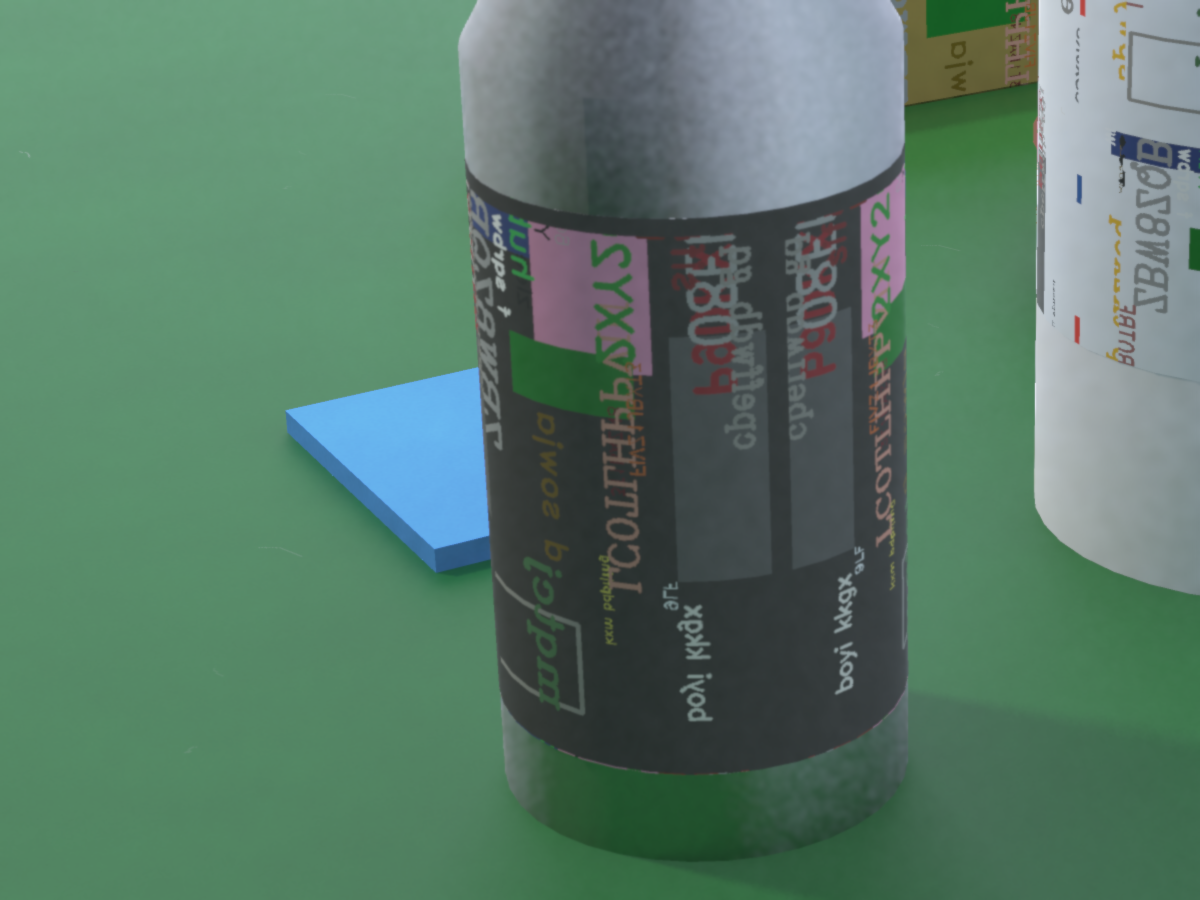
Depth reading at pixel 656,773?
18.3 in
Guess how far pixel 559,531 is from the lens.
18.0 in
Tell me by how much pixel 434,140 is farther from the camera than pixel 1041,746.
11.8 in
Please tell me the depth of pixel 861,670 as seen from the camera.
18.5 in
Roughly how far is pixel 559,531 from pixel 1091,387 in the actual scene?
5.1 in
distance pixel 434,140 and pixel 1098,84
11.9 in
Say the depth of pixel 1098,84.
20.6 in
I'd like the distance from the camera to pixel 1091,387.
21.5 in
